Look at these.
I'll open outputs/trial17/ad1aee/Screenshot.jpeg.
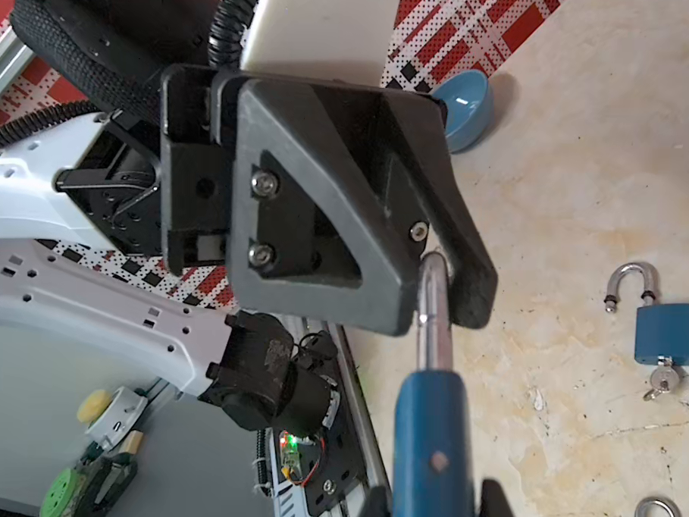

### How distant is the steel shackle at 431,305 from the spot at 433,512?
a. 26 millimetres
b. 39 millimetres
b

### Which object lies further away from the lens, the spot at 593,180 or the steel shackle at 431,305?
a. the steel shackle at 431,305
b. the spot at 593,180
b

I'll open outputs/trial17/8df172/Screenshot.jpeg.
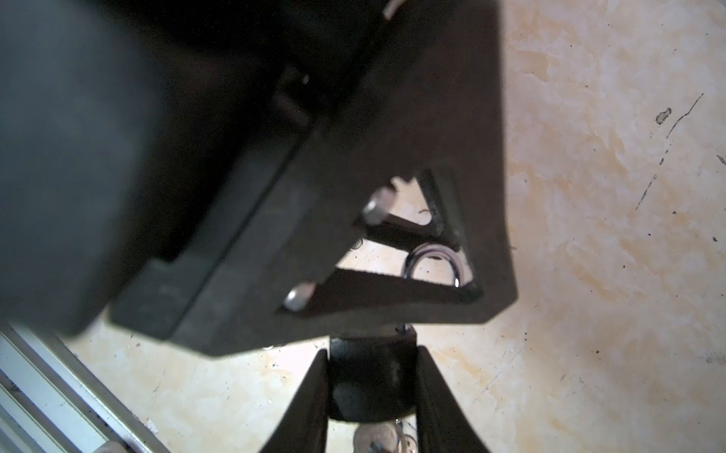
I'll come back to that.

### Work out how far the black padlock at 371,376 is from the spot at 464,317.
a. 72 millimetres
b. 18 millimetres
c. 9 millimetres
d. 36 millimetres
d

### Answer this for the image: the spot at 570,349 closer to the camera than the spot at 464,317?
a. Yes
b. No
b

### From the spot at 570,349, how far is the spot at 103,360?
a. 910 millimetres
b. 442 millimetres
b

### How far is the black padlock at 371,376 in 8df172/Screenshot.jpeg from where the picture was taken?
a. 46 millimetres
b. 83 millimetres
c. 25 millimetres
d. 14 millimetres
b

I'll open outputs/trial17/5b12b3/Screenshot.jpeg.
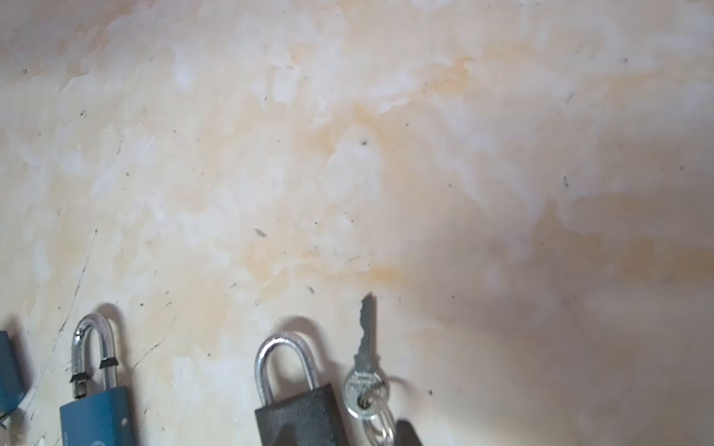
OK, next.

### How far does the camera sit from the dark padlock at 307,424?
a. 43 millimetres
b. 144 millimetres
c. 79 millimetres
b

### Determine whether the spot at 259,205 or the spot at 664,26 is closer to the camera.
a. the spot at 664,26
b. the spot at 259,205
a

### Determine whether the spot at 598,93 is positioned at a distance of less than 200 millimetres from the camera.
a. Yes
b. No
a

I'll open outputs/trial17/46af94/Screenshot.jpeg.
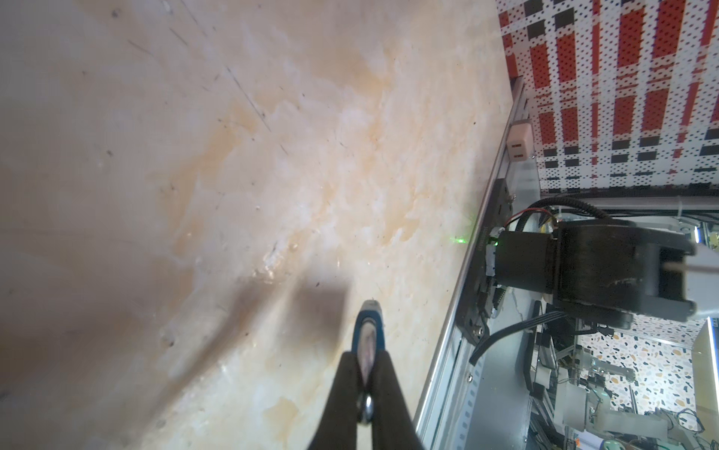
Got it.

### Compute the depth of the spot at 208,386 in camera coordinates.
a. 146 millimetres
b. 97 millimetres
b

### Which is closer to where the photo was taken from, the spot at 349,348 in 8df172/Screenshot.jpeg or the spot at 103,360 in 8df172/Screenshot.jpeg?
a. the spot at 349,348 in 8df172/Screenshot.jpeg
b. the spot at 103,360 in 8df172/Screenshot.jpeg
a

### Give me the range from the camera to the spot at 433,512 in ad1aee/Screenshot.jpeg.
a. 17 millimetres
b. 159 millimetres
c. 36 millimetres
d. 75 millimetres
d

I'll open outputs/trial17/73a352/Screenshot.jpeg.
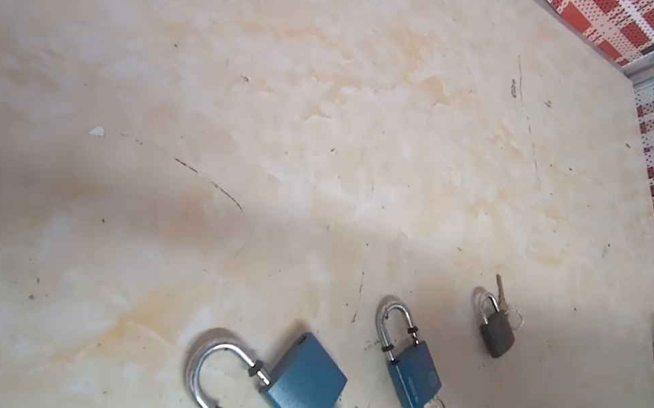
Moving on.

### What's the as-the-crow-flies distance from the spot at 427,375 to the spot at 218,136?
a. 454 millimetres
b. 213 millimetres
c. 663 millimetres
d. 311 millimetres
b

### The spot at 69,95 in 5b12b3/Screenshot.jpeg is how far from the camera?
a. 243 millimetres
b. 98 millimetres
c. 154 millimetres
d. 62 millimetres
a

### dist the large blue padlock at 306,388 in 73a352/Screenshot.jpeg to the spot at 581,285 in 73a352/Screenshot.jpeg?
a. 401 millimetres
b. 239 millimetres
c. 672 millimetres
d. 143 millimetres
a

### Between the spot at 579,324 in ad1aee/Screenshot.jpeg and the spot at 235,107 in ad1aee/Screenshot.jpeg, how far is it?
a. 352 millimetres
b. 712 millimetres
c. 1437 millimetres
a

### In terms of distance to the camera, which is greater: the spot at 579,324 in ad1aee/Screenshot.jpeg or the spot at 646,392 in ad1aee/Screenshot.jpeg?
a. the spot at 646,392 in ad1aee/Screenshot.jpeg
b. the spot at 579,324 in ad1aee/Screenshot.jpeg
b

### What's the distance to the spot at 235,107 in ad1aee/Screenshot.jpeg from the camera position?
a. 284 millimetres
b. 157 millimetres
b

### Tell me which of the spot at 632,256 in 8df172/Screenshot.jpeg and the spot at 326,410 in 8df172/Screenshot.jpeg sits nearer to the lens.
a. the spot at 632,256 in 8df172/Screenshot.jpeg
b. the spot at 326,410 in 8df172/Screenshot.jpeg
b

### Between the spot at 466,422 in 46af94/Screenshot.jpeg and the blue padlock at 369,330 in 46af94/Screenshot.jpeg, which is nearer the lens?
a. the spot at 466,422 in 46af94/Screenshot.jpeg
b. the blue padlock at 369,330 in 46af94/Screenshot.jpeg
b

